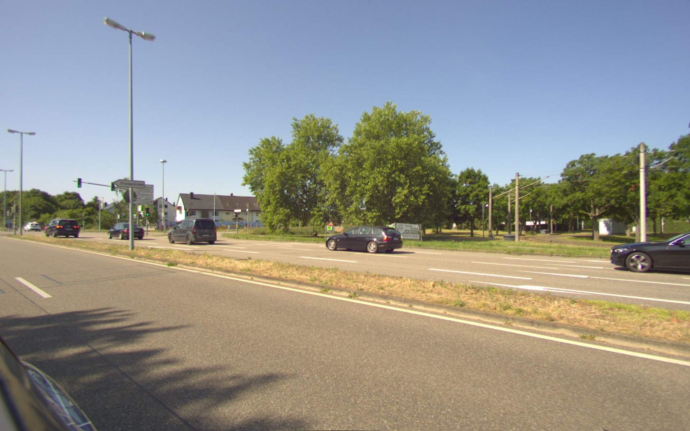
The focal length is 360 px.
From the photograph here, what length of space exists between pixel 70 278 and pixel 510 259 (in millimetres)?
15907

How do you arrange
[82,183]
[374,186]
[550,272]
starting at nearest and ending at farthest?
[550,272]
[374,186]
[82,183]

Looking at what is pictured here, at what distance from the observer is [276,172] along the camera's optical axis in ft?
140

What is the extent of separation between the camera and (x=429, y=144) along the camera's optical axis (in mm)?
37860

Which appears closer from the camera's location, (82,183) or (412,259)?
(412,259)

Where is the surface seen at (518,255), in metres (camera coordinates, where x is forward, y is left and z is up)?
(19.09, -9.54, -2.12)

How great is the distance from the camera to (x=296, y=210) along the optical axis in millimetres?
46491

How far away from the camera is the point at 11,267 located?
1223 centimetres

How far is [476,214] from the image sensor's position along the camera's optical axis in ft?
171

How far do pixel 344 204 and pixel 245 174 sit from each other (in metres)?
15.5

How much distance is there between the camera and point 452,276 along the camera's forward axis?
9.47 metres

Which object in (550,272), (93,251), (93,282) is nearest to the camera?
(93,282)

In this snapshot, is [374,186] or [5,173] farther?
[5,173]

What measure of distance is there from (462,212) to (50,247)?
156 feet

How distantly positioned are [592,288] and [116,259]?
15866mm

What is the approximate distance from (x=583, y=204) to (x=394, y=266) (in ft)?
144

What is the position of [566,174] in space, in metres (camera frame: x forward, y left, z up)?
(42.31, -26.79, 4.56)

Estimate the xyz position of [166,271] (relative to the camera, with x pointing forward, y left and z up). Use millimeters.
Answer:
(10681, 5159, -1653)

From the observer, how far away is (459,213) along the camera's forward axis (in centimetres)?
5541

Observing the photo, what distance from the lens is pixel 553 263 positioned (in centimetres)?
1423

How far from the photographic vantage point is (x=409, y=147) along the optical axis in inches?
1346

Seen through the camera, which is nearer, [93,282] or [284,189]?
[93,282]

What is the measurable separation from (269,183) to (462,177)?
96.9ft
